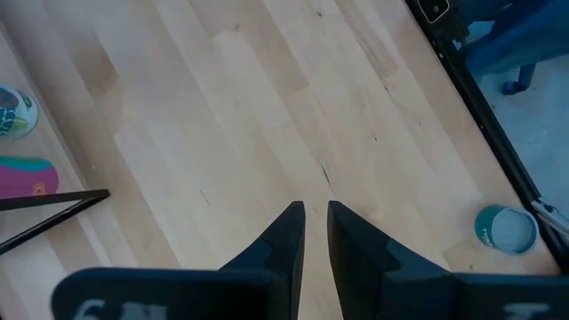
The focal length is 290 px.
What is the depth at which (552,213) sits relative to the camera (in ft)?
1.307

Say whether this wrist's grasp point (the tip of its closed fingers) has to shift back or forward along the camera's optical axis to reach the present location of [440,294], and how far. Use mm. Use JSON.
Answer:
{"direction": "back", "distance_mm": 70}

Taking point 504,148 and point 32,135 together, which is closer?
point 32,135

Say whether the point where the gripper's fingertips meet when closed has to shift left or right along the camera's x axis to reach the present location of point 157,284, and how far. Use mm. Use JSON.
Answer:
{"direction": "left", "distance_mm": 26}

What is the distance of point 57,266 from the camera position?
1.285ft

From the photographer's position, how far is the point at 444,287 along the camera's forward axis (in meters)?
0.039

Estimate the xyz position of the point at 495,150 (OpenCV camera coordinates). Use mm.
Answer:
(308, -18, 420)

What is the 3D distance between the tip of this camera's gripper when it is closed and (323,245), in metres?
0.314

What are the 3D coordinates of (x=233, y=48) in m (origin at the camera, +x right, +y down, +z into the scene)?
(-0.078, -0.166, 0.416)

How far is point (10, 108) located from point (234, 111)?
0.837 feet

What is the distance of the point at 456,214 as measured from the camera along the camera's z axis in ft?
1.357

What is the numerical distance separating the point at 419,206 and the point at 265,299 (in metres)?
0.426

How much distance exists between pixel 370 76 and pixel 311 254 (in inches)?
10.66

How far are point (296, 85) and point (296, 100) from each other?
21 millimetres

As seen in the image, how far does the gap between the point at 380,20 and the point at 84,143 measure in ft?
1.522

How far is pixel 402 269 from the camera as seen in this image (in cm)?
5.8

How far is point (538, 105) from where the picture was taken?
4.211 feet

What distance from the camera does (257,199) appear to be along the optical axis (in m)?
0.406

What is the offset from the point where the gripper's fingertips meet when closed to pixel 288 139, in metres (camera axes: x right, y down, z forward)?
(-0.008, -0.053, 0.303)

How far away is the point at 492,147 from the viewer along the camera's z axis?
42.4 centimetres

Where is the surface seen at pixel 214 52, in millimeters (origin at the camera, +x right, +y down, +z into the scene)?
(-105, -160, 415)

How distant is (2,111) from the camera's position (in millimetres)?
314

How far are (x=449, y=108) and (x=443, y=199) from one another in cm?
13.4

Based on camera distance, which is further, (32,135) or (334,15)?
(334,15)
